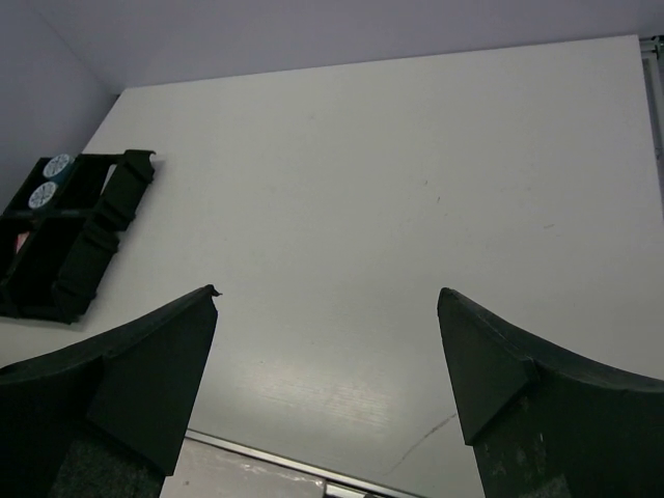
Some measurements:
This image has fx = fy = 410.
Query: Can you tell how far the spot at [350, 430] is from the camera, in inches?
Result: 18.3 inches
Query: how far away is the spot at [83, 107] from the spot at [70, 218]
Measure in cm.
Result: 43.8 centimeters
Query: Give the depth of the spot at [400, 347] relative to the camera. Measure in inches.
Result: 19.5 inches
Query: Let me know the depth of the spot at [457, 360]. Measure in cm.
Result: 12.6 centimeters
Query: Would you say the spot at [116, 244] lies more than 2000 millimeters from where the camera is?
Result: No
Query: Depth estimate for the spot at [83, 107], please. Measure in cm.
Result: 98.3 centimeters
